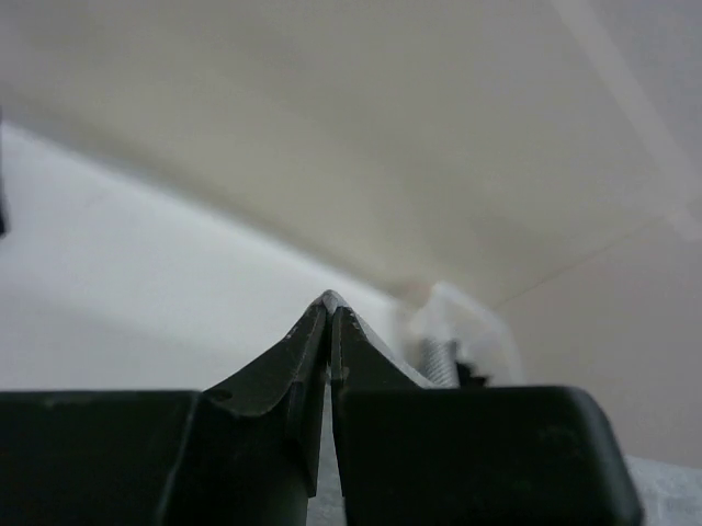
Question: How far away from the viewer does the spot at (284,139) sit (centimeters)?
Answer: Approximately 61.7 cm

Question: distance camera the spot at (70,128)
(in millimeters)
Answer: Approximately 580 mm

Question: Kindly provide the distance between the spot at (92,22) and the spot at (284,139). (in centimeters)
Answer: Approximately 25.9 cm

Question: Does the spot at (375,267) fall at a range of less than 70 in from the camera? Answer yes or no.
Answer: Yes

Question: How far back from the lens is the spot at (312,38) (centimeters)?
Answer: Approximately 50.7 cm

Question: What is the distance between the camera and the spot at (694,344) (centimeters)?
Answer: Approximately 70.8 cm

